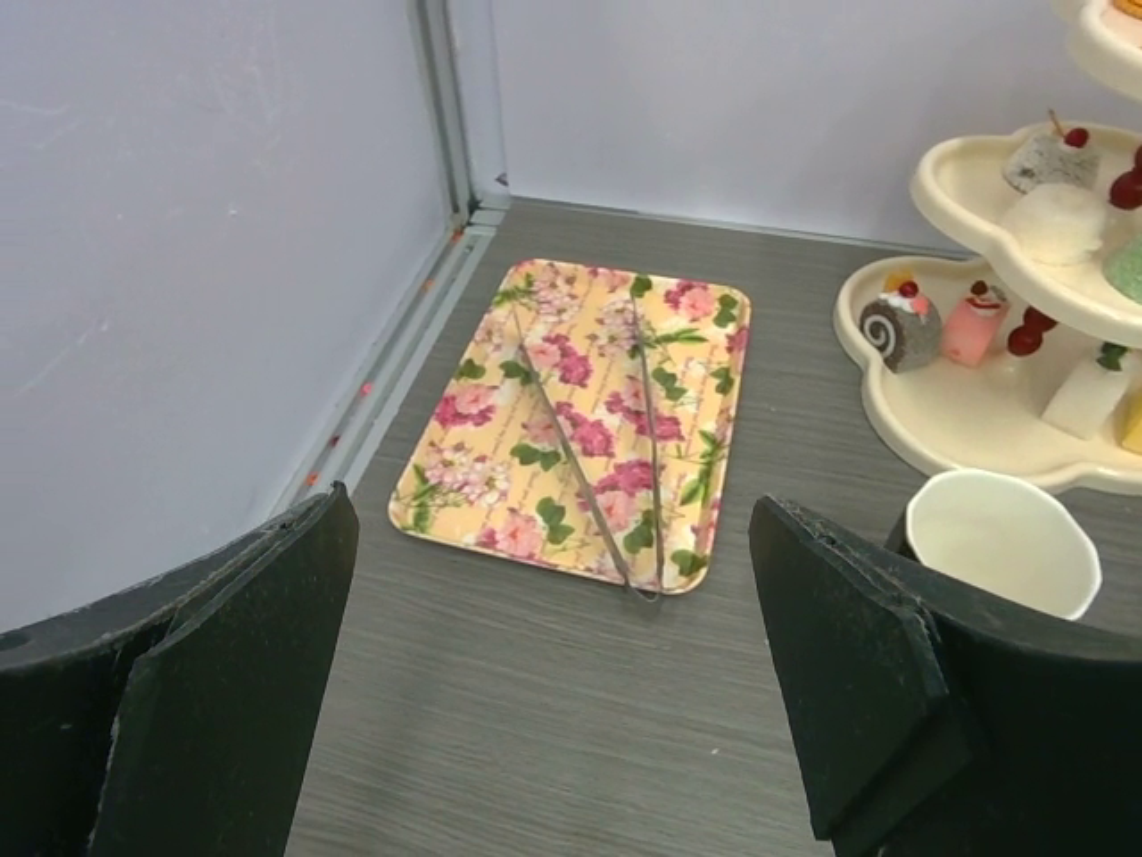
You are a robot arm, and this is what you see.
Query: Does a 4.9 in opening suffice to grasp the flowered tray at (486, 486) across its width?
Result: nope
